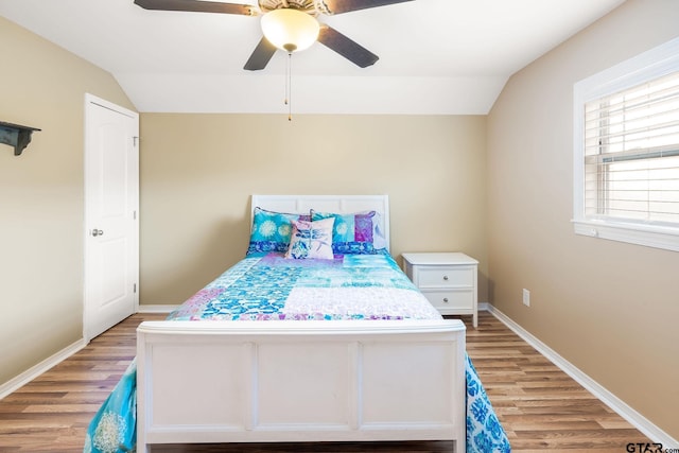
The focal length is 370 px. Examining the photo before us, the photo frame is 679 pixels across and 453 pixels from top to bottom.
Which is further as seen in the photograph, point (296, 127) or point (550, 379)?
point (296, 127)

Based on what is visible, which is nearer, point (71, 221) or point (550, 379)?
point (550, 379)

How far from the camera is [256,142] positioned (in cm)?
378

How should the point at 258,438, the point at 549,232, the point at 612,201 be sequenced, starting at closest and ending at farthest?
the point at 258,438 < the point at 612,201 < the point at 549,232

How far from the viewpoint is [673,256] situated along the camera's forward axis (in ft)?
5.79

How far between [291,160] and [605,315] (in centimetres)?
288

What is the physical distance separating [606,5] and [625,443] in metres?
2.32

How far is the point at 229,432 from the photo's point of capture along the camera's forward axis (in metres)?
1.58

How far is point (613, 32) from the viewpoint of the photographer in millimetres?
2127

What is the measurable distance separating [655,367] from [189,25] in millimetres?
3277

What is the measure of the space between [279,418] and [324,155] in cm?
270

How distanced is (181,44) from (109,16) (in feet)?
1.59

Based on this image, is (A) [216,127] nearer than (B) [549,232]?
No

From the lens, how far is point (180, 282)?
12.5 ft

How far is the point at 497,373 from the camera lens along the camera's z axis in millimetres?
2500

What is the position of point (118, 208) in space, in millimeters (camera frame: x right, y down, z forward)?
(-2041, -166, 3414)

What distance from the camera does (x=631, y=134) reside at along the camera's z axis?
207cm

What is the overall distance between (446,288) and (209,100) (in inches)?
113

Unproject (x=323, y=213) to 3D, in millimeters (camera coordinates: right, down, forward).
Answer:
(-157, -122, 3535)

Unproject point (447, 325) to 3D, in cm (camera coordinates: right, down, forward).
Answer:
(47, 43, 162)

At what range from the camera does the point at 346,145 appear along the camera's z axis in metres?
3.81

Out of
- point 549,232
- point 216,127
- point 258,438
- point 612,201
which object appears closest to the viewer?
point 258,438

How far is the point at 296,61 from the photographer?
9.87 ft
